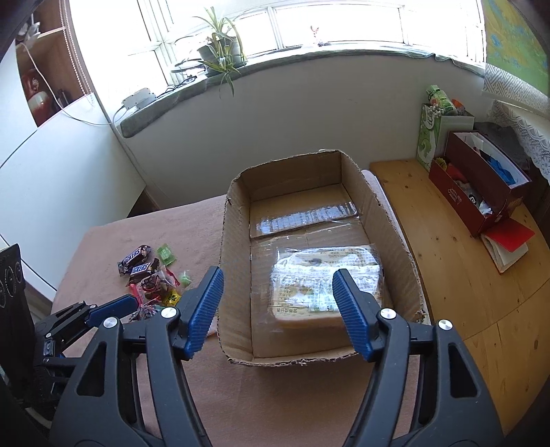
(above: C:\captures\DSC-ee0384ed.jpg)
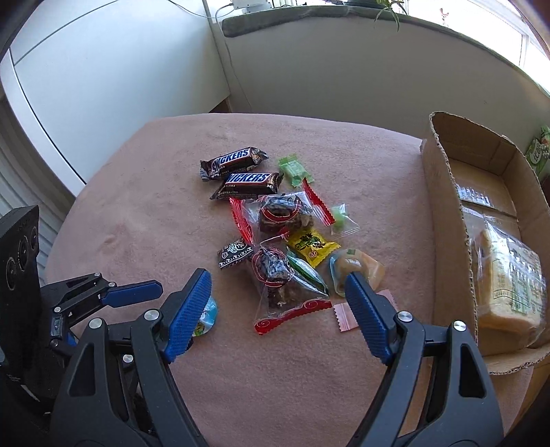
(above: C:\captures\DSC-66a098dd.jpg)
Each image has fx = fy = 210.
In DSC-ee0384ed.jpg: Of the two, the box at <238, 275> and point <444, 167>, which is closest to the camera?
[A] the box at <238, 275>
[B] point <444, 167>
A
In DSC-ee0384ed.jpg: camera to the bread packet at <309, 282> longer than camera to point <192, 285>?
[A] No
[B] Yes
A
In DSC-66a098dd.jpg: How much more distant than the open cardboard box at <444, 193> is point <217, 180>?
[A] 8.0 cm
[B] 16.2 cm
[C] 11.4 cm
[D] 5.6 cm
C
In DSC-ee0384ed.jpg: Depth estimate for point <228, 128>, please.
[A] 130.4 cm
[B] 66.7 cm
B
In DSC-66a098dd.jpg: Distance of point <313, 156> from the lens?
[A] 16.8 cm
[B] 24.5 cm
B
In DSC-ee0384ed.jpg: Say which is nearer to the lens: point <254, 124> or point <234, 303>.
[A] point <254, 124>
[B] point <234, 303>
B
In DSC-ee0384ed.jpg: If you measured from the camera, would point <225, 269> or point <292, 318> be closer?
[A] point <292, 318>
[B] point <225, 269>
A
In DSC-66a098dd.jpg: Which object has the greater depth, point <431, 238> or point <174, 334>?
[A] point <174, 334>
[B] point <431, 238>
B
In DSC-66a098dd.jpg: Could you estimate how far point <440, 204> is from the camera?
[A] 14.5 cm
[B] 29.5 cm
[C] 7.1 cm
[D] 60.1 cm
A
